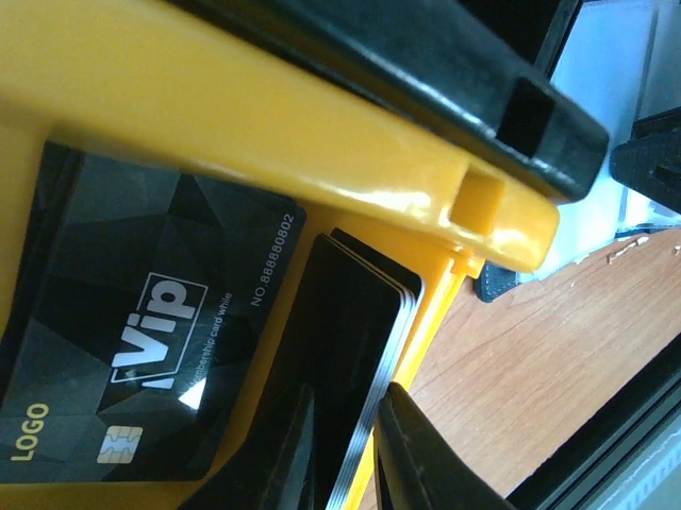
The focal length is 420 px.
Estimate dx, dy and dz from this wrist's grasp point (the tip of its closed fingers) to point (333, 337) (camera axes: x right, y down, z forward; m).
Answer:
(-0.002, -0.016, 0.001)

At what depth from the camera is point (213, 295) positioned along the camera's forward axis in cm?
11.3

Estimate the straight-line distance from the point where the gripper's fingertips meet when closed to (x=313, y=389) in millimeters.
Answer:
8

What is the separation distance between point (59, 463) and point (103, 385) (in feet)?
0.083

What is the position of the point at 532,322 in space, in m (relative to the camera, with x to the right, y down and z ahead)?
(0.093, 0.032, 0.197)

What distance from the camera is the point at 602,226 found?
0.177 m

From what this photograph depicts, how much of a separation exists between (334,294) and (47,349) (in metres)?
0.069

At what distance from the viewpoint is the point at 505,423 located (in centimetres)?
21.5

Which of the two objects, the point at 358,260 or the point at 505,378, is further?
the point at 505,378

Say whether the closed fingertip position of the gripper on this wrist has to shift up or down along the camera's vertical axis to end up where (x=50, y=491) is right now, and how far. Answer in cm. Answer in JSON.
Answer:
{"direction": "down", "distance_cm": 2.7}

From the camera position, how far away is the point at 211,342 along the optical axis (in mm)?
117

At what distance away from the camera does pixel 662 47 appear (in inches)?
6.20

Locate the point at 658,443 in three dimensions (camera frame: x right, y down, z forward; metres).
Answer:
(0.257, 0.150, 0.330)

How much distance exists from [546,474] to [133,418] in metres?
0.261

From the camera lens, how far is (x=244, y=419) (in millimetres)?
122

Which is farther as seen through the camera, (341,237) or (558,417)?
(558,417)

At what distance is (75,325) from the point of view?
0.098 metres

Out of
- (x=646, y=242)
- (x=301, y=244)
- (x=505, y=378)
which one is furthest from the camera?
(x=646, y=242)

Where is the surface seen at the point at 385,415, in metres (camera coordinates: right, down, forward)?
(0.009, 0.030, 0.079)

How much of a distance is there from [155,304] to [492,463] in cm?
19.9

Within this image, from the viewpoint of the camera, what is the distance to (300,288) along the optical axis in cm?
11.3

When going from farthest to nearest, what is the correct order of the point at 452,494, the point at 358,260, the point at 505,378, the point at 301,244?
the point at 505,378 → the point at 301,244 → the point at 358,260 → the point at 452,494

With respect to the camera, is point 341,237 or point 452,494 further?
point 341,237

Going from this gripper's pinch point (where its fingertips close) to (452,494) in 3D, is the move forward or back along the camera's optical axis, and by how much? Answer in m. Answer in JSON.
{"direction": "back", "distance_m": 0.043}

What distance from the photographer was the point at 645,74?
0.518 ft

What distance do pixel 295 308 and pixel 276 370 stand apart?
0.018 m
